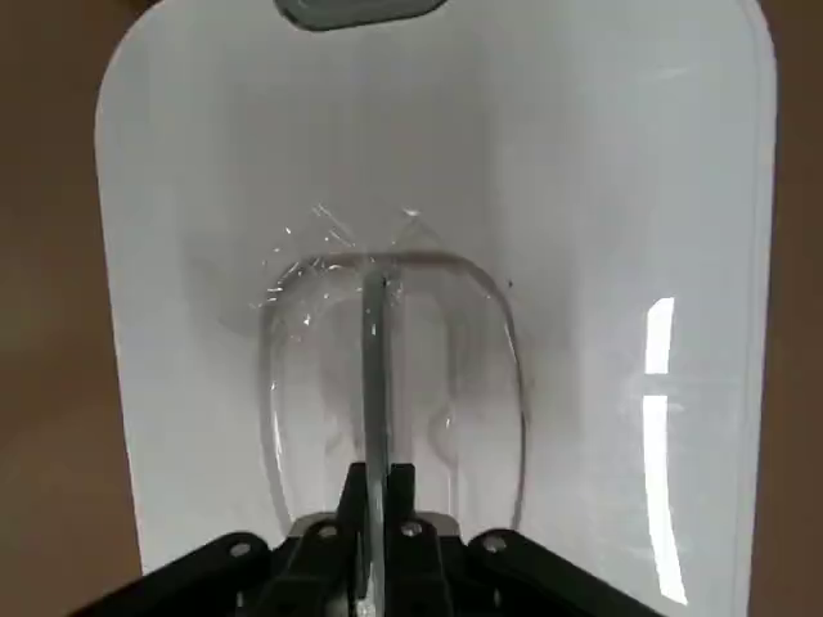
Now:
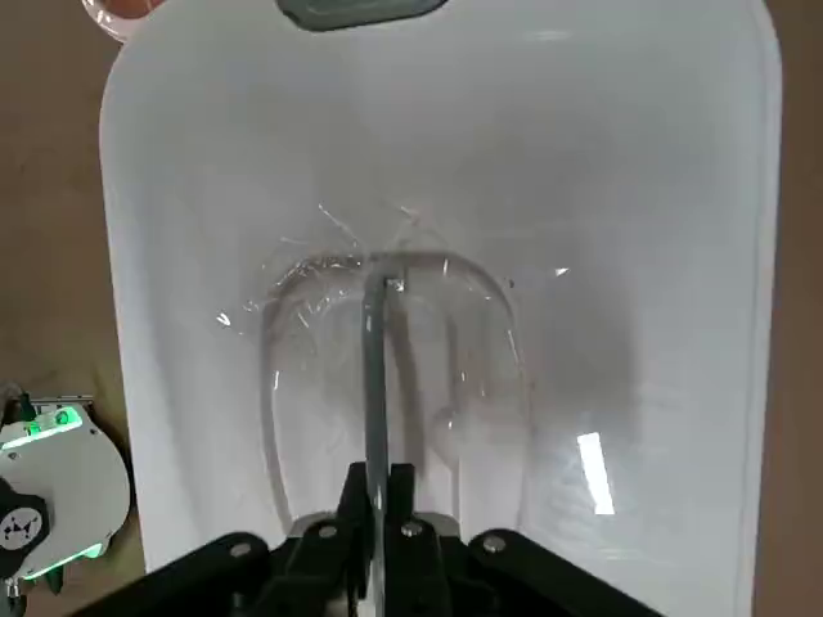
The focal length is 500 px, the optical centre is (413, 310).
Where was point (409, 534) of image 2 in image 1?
on the gripper
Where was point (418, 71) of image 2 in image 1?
[255, 46]
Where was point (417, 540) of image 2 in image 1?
on the gripper
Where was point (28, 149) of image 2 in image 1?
out of view
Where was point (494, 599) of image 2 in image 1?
on the gripper
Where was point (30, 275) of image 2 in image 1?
out of view
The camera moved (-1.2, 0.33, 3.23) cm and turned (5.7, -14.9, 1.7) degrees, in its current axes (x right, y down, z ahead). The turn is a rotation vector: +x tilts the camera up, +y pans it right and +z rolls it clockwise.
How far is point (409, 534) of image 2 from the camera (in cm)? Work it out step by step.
Match in image 1: it moves with the camera, so can't triangulate
Estimated depth ≈ 10.6 cm
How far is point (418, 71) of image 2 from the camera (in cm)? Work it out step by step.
Match in image 1: (255, 46)
Lens distortion: small
Corrected for the turn = (255, 46) rotated by (-5.7, 14.9, -1.7) degrees = (388, 120)
Parallax in y = 120 - 71 = 49 px
Pixels from centre = 120 - 310 = -190 px
Depth = (focal length × move down - pixels from centre × move ahead) / parallax = (500 × 0.33 - (-190) × 3.23) / 49 = (165 - (-613.7)) / 49 = 778.7 / 49 = 15.9 cm
